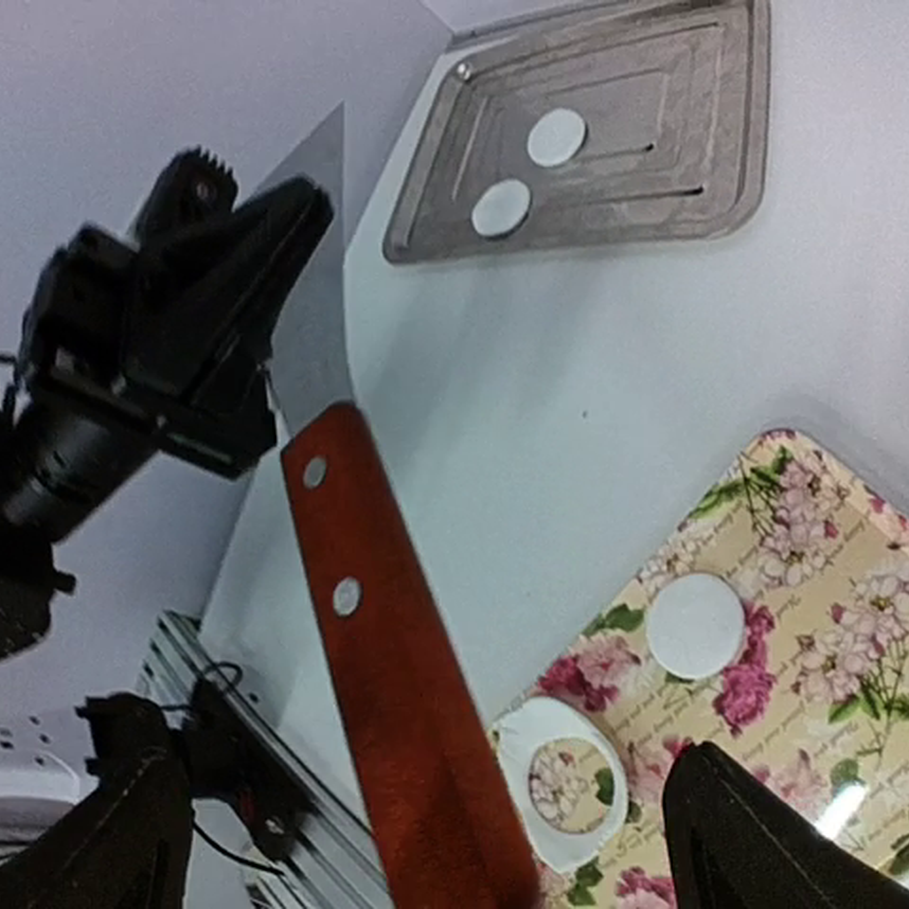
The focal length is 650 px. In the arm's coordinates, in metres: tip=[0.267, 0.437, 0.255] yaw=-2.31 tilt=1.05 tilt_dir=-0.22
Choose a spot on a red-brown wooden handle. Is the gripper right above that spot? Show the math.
Red-brown wooden handle: pixel (440, 809)
Going straight down, the gripper lands at: (455, 780)
Offset right in the image: about -0.003 m
Offset up in the image: about -0.006 m
Image right, in the arm's axes = (cos(yaw), sin(yaw)) = (cos(-2.31), sin(-2.31)) = (-0.674, -0.739)
Image up, in the arm's axes = (-sin(yaw), cos(yaw)) = (0.739, -0.674)
Move = offset right * image right + offset up * image up = -0.003 * (-0.674, -0.739) + (-0.006) * (0.739, -0.674) = (-0.002, 0.006) m
Target = tip + move = (0.267, 0.437) + (-0.002, 0.006) = (0.265, 0.443) m
Distance to move = sqrt((-0.002)^2 + 0.006^2) = 0.006 m
Lined up (within 0.02 m)? 0.006 < 0.02, so yes
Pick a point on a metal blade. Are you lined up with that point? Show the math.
Metal blade: pixel (302, 351)
Going straight down, the gripper lands at: (455, 780)
Offset right in the image: about -0.060 m
Offset up in the image: about 0.105 m
Image right, in the arm's axes = (cos(yaw), sin(yaw)) = (cos(-2.31), sin(-2.31)) = (-0.674, -0.739)
Image up, in the arm's axes = (-sin(yaw), cos(yaw)) = (0.739, -0.674)
Move = offset right * image right + offset up * image up = -0.060 * (-0.674, -0.739) + 0.105 * (0.739, -0.674) = (0.118, -0.026) m
Target = tip + move = (0.267, 0.437) + (0.118, -0.026) = (0.385, 0.411) m
Distance to move = sqrt(0.118^2 + (-0.026)^2) = 0.121 m
Lined up (within 0.02 m)? 0.121 >= 0.02, so no
